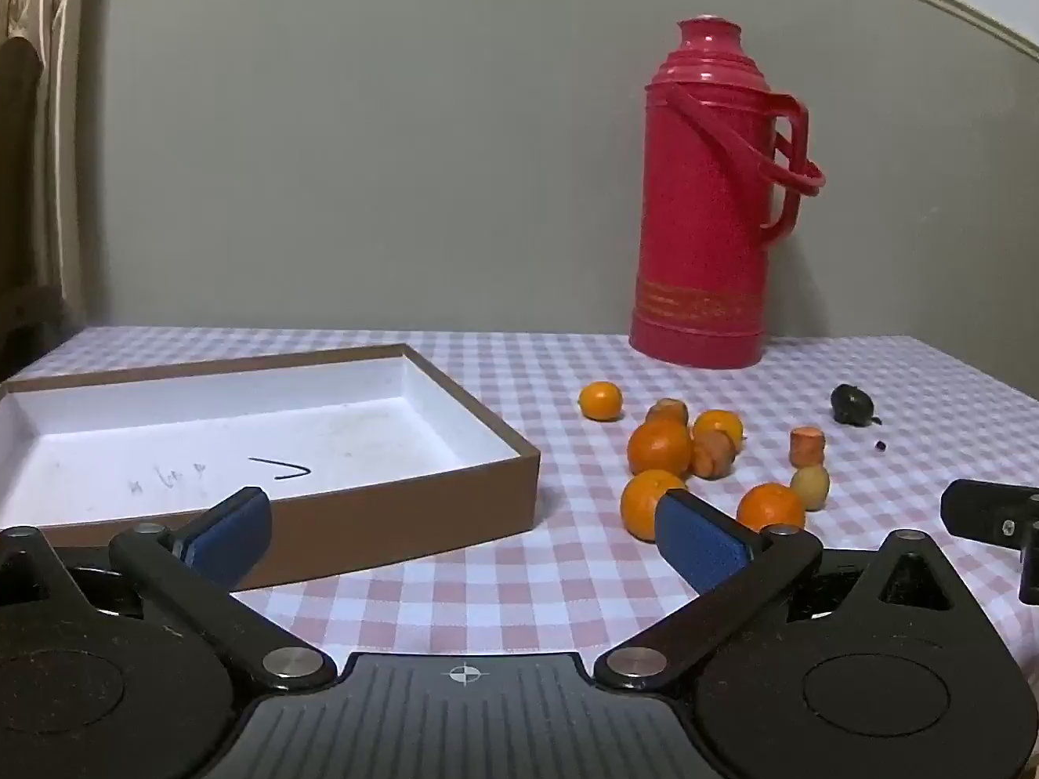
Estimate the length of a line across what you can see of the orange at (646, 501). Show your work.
Real size ≈ 3.7 cm
Edge pixels: (627, 531), (666, 471)
Size in the image = √((666 − 627)² + (531 − 471)²) = 72 px
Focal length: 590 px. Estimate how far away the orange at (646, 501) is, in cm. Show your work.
Depth = focal length × real size / size in the image = 590 × 3.7 / 72 = 30.3 cm
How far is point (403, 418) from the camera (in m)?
0.435
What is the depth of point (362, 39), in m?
0.620
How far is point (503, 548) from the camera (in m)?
0.286
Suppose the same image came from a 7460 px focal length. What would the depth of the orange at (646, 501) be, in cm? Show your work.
Depth = focal length × real size / size in the image = 7460 × 3.7 / 72 = 383.4 cm
